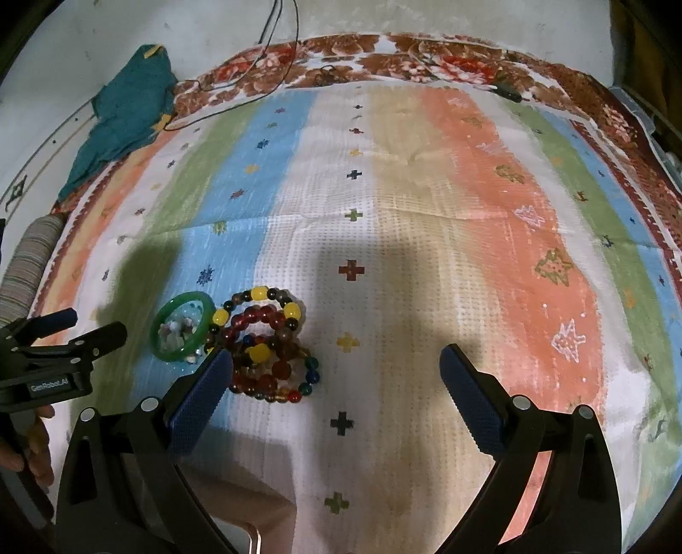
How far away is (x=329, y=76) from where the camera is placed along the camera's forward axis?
48.1 cm

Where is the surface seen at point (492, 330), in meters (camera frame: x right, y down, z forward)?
(0.112, 0.038, 0.167)

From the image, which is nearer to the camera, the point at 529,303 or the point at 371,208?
the point at 529,303

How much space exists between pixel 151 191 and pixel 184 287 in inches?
9.64

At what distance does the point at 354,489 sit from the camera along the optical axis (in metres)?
0.12

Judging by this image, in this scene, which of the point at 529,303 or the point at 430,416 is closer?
the point at 430,416

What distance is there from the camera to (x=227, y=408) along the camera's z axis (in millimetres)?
163

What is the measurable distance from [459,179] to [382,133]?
132 mm

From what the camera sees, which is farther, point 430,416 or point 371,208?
point 371,208

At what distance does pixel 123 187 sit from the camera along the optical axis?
371 mm

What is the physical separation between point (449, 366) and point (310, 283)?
0.13 m

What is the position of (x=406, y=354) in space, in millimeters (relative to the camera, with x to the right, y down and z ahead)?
(44, 51, 168)

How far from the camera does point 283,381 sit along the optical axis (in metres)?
0.17

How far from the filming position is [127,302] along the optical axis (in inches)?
8.73

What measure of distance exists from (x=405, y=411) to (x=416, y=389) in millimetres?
16

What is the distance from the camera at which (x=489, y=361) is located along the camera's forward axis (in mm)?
157

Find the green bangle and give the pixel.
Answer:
[206,313]

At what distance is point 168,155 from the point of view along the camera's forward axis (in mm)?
391
